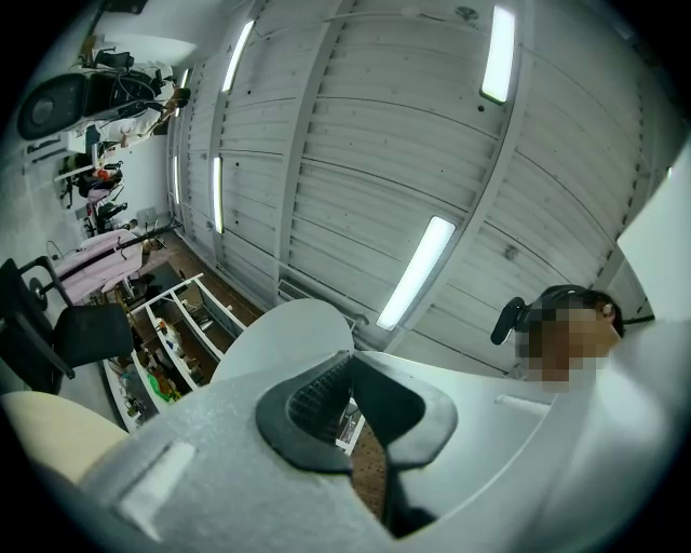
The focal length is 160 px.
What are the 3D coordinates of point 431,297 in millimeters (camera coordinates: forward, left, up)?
(1481, -824, -250)

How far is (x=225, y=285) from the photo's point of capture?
2861mm

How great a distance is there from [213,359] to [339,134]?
317.3 centimetres

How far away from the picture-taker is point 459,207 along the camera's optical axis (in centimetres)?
125.7

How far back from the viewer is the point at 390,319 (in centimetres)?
155.3

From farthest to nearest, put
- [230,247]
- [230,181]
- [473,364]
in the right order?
1. [230,247]
2. [230,181]
3. [473,364]

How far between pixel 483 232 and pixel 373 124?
4.791 feet

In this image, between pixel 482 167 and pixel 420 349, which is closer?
pixel 482 167

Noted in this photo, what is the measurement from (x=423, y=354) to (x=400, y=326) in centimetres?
73.7

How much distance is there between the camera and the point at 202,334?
4.663 feet

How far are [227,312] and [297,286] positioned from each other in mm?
1086

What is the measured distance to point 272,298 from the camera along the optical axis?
2960mm

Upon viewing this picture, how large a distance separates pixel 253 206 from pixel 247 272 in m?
1.407

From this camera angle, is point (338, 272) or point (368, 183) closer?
point (368, 183)

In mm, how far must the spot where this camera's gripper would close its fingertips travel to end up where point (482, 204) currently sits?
1493

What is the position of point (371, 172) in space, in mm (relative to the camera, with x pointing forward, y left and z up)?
(1454, -246, 986)

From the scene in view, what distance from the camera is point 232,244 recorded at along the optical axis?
2949mm

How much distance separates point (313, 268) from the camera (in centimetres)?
225.4

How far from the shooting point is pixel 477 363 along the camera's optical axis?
1723 millimetres

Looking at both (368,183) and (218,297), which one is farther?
(218,297)

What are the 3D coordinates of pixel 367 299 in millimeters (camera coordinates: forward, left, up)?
(2084, -268, -360)

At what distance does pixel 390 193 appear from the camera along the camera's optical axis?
57.93 inches

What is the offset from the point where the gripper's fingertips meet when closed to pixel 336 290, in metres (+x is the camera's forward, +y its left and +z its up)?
(2.131, 0.155, -0.196)

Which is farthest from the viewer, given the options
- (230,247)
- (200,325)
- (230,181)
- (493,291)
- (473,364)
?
(230,247)

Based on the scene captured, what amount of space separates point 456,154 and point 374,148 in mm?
759

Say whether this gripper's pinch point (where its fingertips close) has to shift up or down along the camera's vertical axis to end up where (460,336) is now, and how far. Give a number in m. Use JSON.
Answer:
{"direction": "down", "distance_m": 0.746}

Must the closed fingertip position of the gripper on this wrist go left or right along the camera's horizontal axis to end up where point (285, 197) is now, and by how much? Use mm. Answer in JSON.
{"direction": "left", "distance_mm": 738}
